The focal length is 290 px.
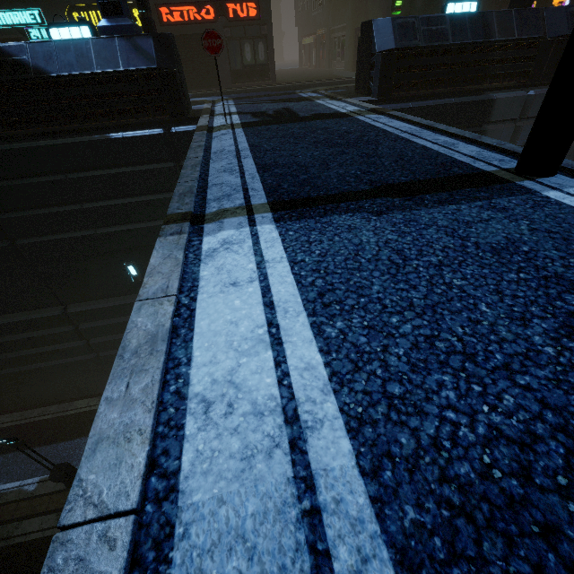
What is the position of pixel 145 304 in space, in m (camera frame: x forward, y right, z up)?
(1.94, -0.96, -0.12)

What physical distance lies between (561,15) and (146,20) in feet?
45.7

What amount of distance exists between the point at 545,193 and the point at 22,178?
1236cm

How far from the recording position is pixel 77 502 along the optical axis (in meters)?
1.07

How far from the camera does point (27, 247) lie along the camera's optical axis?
32.0 ft

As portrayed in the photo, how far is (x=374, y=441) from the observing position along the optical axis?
1.19 m

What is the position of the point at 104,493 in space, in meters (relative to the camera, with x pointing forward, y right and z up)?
(1.09, -0.69, -0.78)

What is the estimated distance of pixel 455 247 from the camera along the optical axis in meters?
2.29

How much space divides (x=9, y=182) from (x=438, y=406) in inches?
477

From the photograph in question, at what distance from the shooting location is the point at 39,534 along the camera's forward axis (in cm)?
1076

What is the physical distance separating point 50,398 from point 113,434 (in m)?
18.5

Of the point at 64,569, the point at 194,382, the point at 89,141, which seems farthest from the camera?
the point at 89,141

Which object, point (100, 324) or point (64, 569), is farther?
point (100, 324)

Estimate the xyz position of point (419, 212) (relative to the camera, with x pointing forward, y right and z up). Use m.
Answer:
(2.81, 1.30, 0.73)

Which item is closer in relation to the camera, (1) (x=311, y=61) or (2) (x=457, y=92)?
(2) (x=457, y=92)

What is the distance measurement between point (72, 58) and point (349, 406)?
11.1 m

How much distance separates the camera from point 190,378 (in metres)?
1.52

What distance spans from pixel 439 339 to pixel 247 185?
9.82ft

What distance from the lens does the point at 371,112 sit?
24.9ft

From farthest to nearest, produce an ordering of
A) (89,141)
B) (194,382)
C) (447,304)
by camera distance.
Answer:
(89,141)
(447,304)
(194,382)

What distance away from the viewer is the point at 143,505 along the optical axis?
108 centimetres

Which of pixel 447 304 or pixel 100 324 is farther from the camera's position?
pixel 100 324

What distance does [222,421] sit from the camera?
130 centimetres
